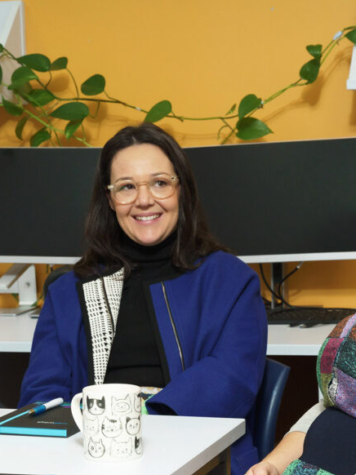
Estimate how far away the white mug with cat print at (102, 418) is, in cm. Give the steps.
Opposite edges: (106, 384), (106, 461)
True size ≈ 10.3 cm
Size in the image = 461 − 384 = 77 px
Focal length ≈ 790 px
Depth = focal length × true size ÷ size in the image = 790 × 10.3 ÷ 77 = 105.7 cm
